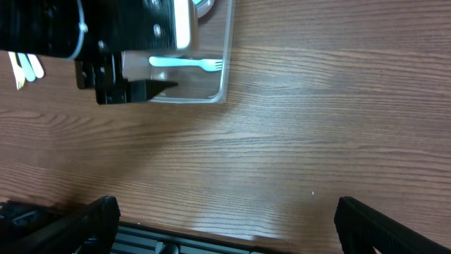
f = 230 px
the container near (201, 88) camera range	45 centimeters
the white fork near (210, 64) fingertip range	37 centimeters
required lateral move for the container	left
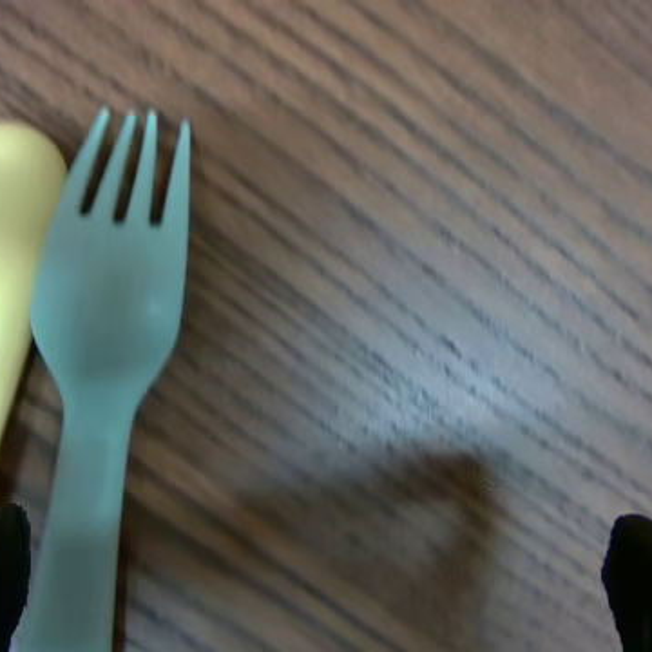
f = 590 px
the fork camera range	11 centimeters
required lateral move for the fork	left
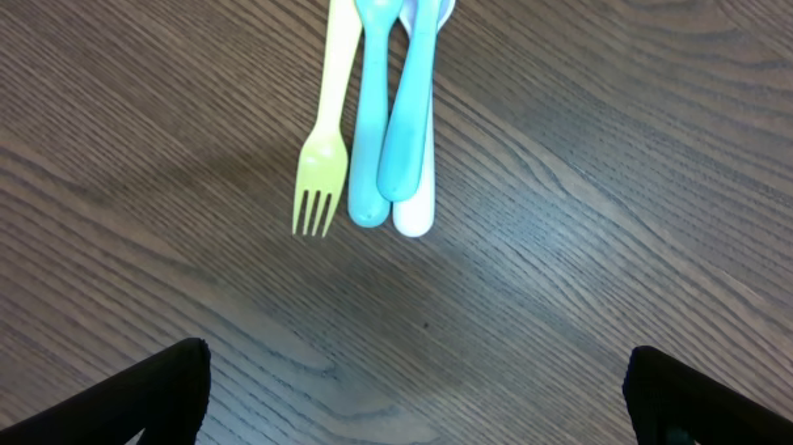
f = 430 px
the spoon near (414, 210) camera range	22 centimeters
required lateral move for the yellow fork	left
